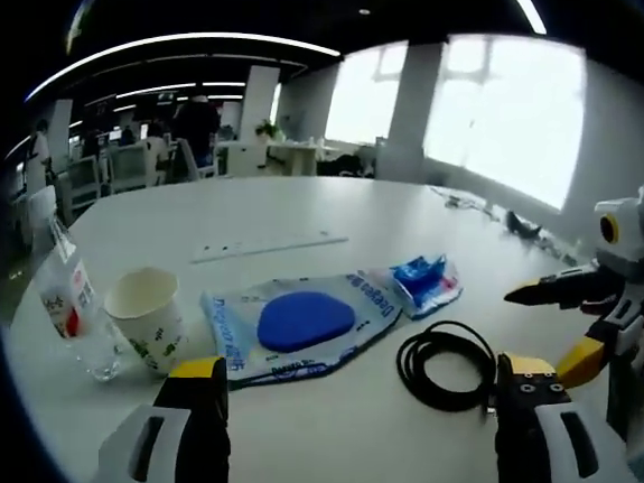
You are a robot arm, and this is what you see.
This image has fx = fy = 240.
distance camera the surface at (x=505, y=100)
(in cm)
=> about 150.8 centimetres
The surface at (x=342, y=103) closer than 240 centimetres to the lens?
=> no
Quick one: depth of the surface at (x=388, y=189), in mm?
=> about 962 millimetres
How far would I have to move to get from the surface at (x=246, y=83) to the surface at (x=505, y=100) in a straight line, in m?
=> about 5.177 metres
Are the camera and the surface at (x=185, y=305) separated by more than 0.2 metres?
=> yes
